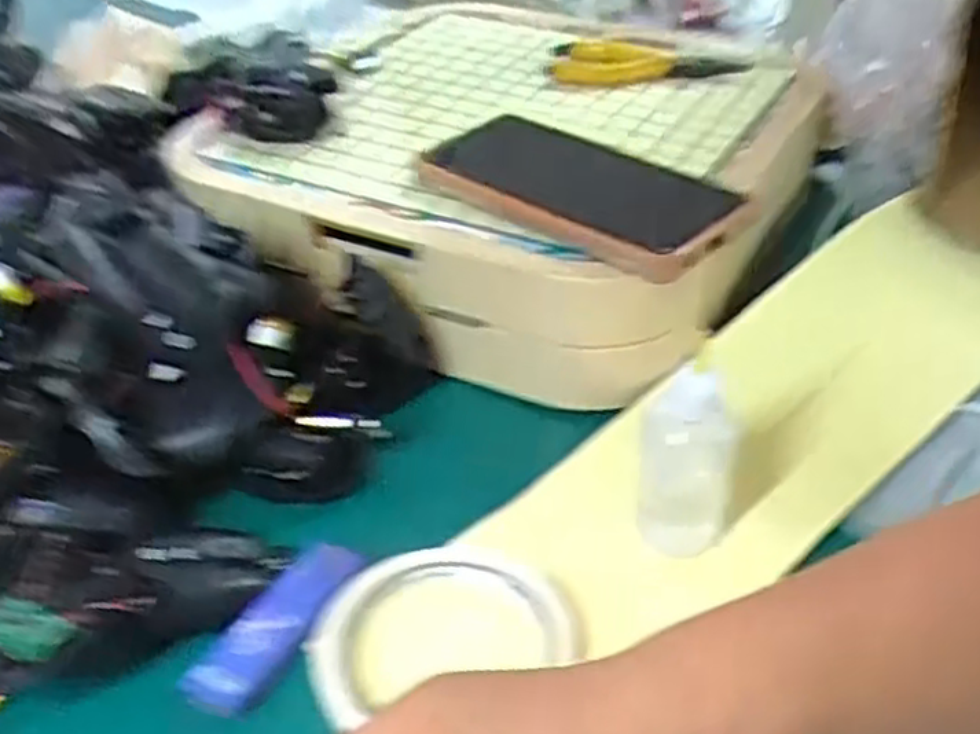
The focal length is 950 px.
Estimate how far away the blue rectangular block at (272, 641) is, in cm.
36.5
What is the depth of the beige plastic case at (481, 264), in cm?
57.4
